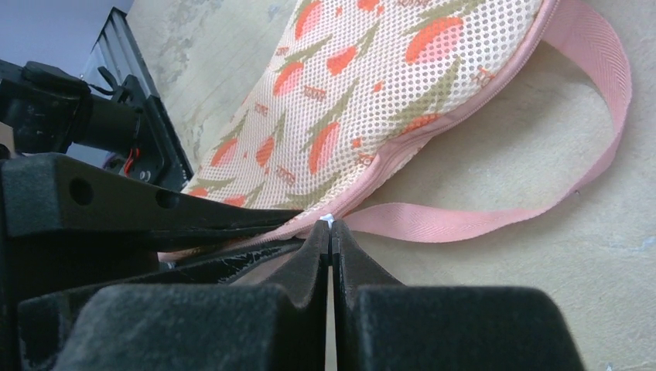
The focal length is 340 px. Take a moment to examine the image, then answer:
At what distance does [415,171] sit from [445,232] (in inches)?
1.76

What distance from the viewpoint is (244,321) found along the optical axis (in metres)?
0.032

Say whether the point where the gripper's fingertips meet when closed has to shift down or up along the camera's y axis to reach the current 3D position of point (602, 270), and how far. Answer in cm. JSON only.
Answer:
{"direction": "down", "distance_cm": 2.1}

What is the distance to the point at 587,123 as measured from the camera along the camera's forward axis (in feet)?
0.538

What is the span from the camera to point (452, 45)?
0.154m

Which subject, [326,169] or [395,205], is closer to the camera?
[326,169]

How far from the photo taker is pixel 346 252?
101 millimetres

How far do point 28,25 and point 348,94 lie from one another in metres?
0.637

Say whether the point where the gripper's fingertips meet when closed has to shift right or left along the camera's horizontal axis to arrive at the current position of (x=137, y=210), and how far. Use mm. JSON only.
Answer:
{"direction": "left", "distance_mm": 63}

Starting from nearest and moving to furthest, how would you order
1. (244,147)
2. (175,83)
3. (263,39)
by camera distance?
(244,147) → (263,39) → (175,83)

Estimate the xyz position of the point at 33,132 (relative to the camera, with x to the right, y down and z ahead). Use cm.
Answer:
(-29.9, -5.7, 32.8)

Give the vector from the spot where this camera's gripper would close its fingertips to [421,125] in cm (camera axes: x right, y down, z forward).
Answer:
(4.4, -4.7, 1.4)

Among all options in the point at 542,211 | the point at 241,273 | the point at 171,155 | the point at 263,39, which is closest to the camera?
the point at 241,273

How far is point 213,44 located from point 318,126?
0.840 ft

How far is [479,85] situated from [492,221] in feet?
0.239

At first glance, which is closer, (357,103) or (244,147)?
(357,103)

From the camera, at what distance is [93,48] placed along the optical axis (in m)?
0.599

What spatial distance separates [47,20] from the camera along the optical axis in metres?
0.535

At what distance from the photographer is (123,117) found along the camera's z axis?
0.402 metres

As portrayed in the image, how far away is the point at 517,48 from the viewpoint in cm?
14.3

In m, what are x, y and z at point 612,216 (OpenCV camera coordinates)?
(0.129, 0.012, 0.153)

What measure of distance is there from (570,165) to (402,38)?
10.7cm

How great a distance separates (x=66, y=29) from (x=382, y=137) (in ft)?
2.177

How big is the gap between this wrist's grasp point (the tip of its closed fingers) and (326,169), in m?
0.043

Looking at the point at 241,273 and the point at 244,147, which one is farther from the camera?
the point at 244,147

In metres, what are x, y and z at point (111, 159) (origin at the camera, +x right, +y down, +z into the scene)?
(-0.295, -0.040, 0.436)

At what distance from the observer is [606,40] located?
0.527 feet
